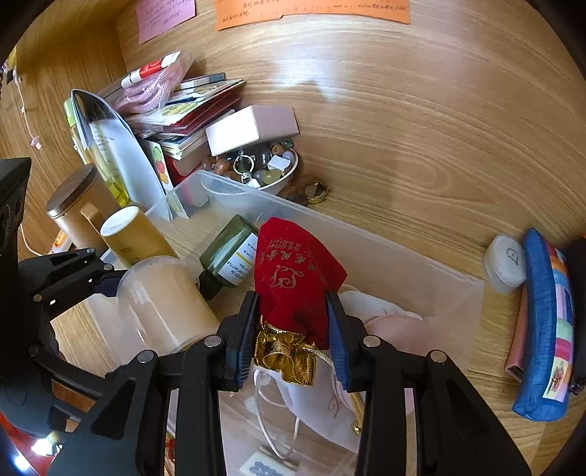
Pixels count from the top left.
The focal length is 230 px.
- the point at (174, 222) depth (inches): 10.5
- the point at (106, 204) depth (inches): 7.9
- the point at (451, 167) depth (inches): 6.8
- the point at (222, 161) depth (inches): 8.5
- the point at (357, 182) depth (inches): 9.7
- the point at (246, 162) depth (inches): 8.6
